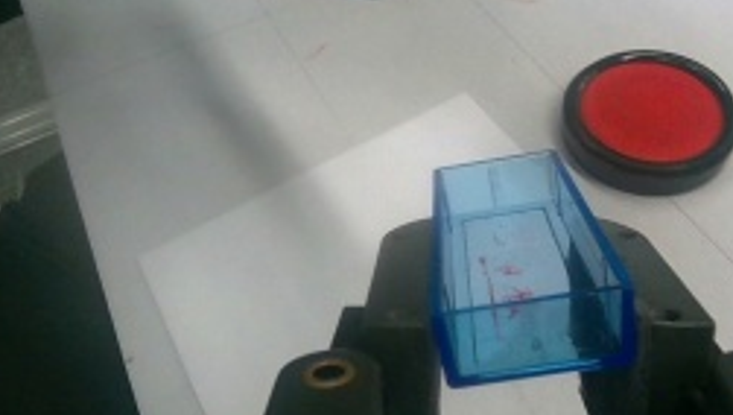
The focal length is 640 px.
[request] Please report the distance between the lens and the paper at (316, 249). I need it in inches. Round it.
[reply] The paper at (316, 249) sits about 9 inches away.
[request] Please report the distance between the lens and the spot at pixel (100, 153). I need it in inches. Round it.
[reply] The spot at pixel (100, 153) sits about 11 inches away.
[request] Please report the distance between the lens and the spot at pixel (480, 369). I need it in inches. Round it.
[reply] The spot at pixel (480, 369) sits about 3 inches away.
[request] Please report the distance between the lens and the spot at pixel (708, 287). I need it in inches. Round it.
[reply] The spot at pixel (708, 287) sits about 8 inches away.
[request] Please report the distance between the lens and the spot at pixel (191, 106). I need it in inches. Round it.
[reply] The spot at pixel (191, 106) sits about 12 inches away.
[request] Please report the distance between the lens and the spot at pixel (705, 276). I need it in inches. Round it.
[reply] The spot at pixel (705, 276) sits about 8 inches away.
[request] How far back from the lens is the spot at pixel (159, 135)? I need it in inches. Round it.
[reply] Close to 11 inches.
